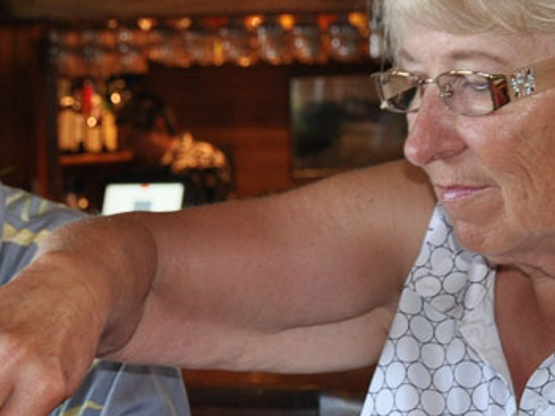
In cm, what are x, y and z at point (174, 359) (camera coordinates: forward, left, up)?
(165, 12, -17)

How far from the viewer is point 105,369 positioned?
66.5 inches

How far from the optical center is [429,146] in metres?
1.44

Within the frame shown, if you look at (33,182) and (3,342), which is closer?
(3,342)

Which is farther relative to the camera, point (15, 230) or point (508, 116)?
point (15, 230)

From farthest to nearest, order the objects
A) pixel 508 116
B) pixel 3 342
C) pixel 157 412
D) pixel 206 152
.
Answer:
pixel 206 152
pixel 157 412
pixel 508 116
pixel 3 342

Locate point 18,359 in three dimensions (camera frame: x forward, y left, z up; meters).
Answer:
(1.17, 0.21, -0.12)

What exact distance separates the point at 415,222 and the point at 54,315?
0.57 meters

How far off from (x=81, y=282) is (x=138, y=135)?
20.1 feet

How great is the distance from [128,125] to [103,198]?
33.8 inches

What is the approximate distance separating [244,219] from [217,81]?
257 inches

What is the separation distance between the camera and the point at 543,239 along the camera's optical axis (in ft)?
4.81

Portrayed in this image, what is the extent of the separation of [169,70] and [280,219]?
6.68 metres

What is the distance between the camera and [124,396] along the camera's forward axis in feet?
5.51

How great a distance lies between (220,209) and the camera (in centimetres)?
170

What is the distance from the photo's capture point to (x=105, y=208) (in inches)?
243

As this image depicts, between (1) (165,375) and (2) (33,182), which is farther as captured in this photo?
(2) (33,182)

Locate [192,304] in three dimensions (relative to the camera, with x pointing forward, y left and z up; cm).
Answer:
(164, 10, -11)

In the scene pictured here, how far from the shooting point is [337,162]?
7.75 m

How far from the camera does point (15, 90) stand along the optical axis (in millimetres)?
6067

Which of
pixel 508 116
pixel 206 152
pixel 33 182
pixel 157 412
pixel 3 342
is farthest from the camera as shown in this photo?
pixel 206 152

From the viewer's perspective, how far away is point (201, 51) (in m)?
5.88

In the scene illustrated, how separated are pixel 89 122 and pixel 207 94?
1.36m
